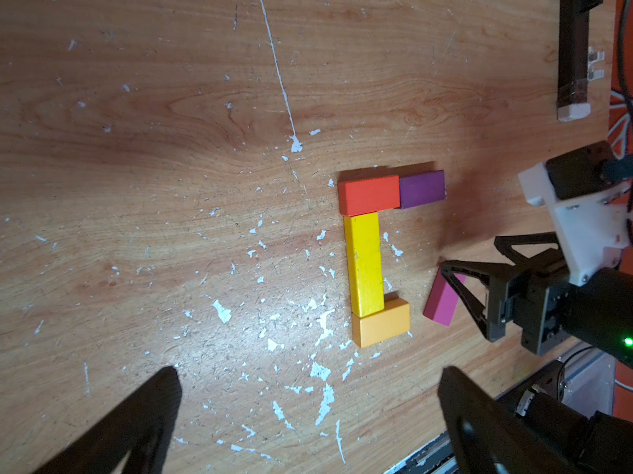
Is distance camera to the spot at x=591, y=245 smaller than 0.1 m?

no

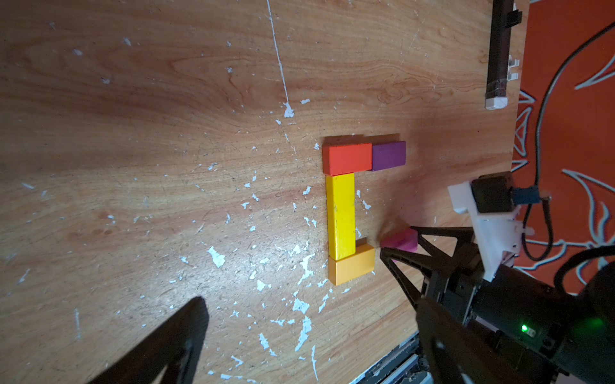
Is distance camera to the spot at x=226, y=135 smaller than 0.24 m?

yes

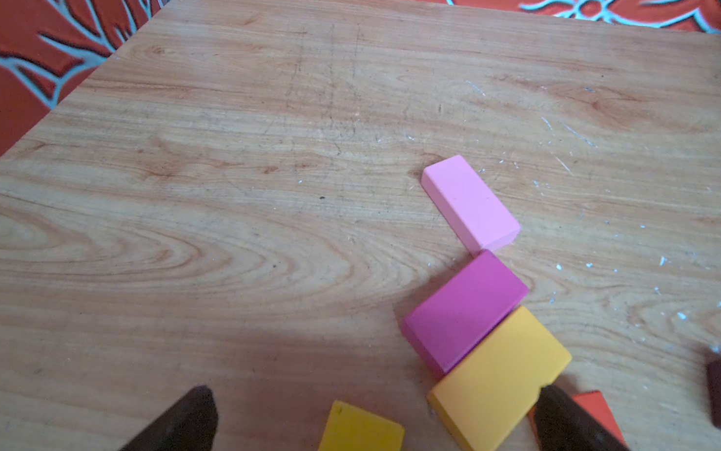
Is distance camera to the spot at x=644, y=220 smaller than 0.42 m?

yes

